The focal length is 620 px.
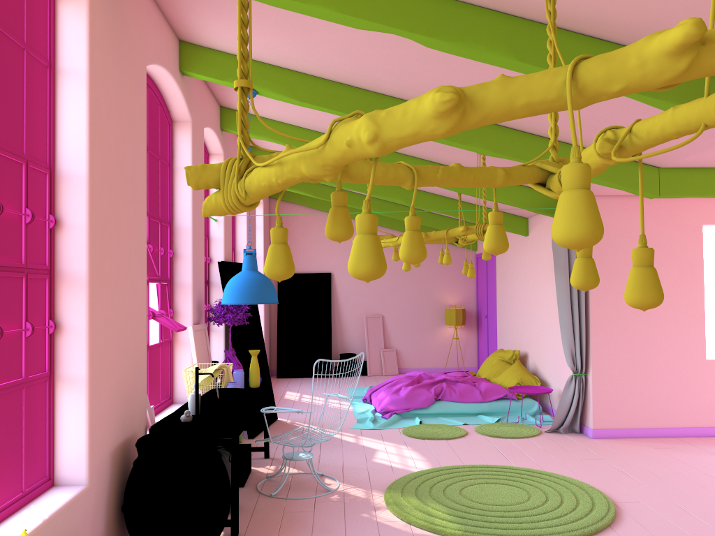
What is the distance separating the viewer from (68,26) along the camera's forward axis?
3605mm

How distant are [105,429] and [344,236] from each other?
2495mm

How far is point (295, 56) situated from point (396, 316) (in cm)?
866

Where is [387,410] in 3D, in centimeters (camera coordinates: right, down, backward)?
(42, 191, -875)

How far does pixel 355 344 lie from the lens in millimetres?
13377

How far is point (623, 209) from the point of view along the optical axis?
7.52 m

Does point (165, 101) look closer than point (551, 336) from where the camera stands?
Yes

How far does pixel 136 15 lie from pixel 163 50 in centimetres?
71

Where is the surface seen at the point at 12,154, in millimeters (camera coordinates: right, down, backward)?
(-1740, -608, -3121)

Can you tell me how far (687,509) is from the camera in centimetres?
504

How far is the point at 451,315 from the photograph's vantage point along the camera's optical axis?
42.6 ft

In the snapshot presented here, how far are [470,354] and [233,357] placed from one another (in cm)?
799

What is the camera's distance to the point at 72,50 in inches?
142

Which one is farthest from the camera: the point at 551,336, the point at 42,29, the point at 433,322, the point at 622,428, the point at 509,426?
the point at 433,322

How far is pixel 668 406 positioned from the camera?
748 cm

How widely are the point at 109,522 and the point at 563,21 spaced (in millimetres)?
4107

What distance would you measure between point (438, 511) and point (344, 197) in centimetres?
359

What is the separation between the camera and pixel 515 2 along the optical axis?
359 centimetres

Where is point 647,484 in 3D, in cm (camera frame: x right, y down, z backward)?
(267, 192, -569)

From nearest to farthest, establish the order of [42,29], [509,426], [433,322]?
1. [42,29]
2. [509,426]
3. [433,322]

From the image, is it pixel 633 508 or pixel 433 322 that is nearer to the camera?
pixel 633 508

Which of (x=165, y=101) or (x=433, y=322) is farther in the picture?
(x=433, y=322)

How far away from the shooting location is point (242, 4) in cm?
216
